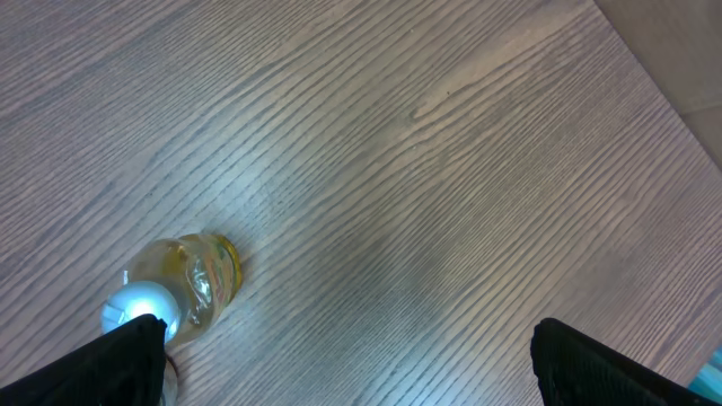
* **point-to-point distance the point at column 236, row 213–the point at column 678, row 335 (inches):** 19.1
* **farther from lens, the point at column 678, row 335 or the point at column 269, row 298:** point at column 678, row 335
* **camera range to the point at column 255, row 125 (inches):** 12.9
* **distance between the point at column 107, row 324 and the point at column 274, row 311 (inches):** 6.9
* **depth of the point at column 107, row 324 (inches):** 6.1
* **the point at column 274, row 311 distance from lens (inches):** 12.7
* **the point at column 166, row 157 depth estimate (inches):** 12.3
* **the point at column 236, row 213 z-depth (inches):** 12.6
